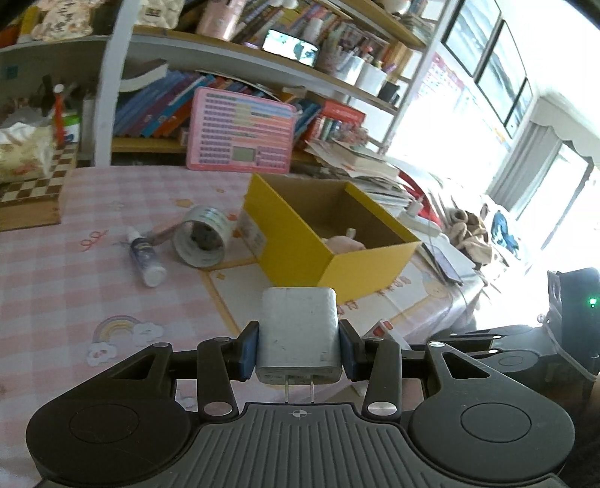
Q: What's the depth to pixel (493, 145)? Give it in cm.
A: ~219.5 cm
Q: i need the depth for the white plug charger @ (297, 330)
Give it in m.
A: ~0.132 m
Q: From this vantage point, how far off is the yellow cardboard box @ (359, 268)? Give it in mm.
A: ~388 mm
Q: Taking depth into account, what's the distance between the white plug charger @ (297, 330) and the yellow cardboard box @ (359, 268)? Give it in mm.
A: ~271 mm
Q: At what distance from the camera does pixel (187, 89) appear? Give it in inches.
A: ~22.6 in
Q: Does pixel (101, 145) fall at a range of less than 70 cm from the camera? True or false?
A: true
